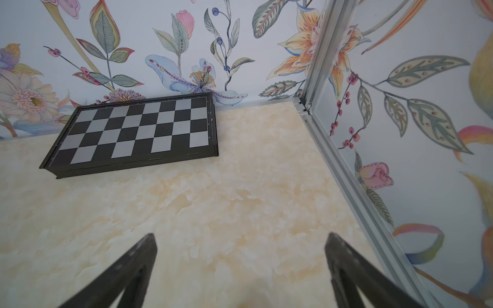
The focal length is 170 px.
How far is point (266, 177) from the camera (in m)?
0.330
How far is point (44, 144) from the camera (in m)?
0.376
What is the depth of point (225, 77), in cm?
40.1
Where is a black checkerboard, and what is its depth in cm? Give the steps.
Position in the image: (154, 130)
Edge pixels: (57, 142), (214, 124)
Span in pixels = √((214 - 57)² + (142 - 124)²) = 158 px
Physical span ≈ 30.1 cm
Depth = focal length × physical span / span in pixels = 170 × 30.1 / 158 = 32.4 cm
